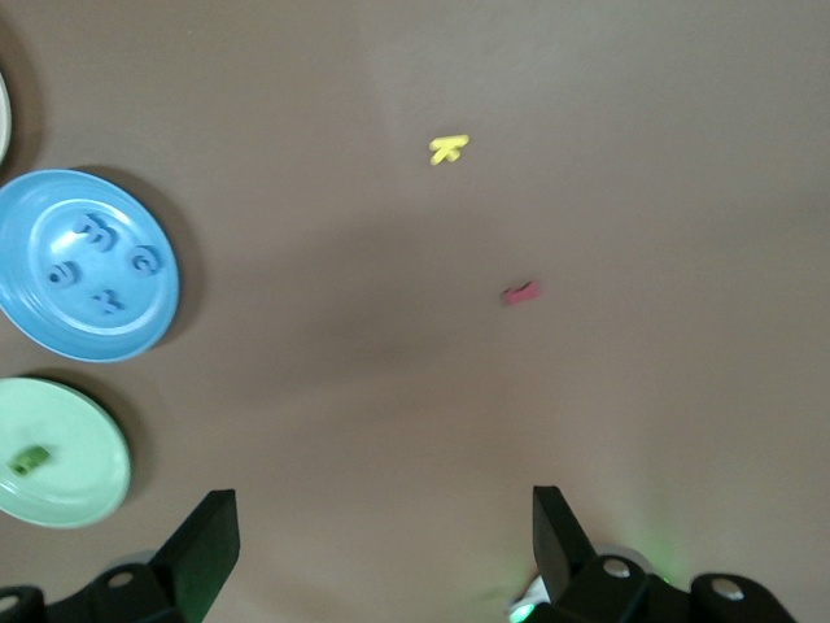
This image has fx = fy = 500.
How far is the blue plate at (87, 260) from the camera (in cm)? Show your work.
Actual size ≈ 19.8 cm
Opposite edges: (89, 174), (89, 360)
Apparent size = 360 - 174 = 186 px
Distance = focal length × actual size / apparent size = 500 × 19.8 / 186 = 53.2 cm
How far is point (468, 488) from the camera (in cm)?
60.5
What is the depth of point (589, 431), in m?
0.574
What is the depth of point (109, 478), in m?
0.598
